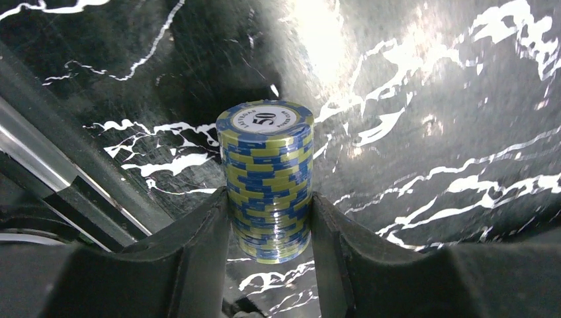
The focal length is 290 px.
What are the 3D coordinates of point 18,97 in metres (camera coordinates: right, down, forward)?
(-0.128, -0.032, 0.140)

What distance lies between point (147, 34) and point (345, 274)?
0.385 feet

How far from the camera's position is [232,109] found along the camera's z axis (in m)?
0.13

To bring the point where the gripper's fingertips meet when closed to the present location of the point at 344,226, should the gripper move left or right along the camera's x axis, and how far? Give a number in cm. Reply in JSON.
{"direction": "right", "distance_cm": 2.5}

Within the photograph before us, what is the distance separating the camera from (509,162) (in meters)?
0.19

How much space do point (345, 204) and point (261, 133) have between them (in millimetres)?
106

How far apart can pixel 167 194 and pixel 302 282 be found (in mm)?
139

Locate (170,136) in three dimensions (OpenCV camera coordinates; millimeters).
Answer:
(-53, -13, 145)

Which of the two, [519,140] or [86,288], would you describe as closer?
[86,288]

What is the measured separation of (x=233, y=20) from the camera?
0.12 m

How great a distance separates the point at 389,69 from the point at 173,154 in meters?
0.12

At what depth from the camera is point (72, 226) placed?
0.546 ft

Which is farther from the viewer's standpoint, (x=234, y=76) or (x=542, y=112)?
(x=542, y=112)

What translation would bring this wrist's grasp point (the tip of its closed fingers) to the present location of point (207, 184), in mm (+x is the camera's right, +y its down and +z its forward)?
(-37, -4, 17)

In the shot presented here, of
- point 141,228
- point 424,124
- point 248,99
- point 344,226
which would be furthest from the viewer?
point 141,228

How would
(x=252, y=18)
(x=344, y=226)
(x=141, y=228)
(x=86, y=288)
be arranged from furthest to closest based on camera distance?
1. (x=141, y=228)
2. (x=252, y=18)
3. (x=344, y=226)
4. (x=86, y=288)

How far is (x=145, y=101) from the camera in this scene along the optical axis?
5.25 inches

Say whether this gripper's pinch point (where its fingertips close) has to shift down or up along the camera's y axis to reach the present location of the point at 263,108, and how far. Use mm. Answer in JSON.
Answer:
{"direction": "up", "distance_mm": 41}

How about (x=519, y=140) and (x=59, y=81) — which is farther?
(x=519, y=140)

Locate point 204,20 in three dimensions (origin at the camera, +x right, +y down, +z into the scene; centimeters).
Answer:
(-3.0, -5.9, 11.8)

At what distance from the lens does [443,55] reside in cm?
14.2

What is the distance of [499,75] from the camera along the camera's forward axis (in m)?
0.15

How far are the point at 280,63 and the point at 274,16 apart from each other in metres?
0.02

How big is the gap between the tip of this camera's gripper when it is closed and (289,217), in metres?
0.03

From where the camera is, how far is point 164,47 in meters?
0.12

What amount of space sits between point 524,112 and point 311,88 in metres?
0.13

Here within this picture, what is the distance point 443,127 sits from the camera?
0.17 metres
